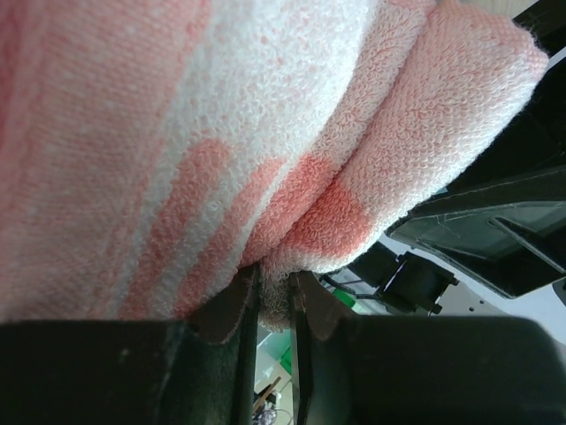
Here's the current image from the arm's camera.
**Question:** Is the surface at (276, 150) at a shallower depth than the surface at (355, 275)? Answer yes or no.
**Answer:** Yes

**Question:** Assess if the surface at (378, 229) is at a larger distance from the camera than the surface at (461, 268). Answer yes or no.
**Answer:** No

**Question:** Which one is closer up, the surface at (469, 30) or the surface at (47, 81)?
**Answer:** The surface at (47, 81), it seems.

**Question:** Say the depth of the surface at (147, 201). Report lengths in inches.
**Answer:** The camera is 3.0 inches from the surface at (147, 201).

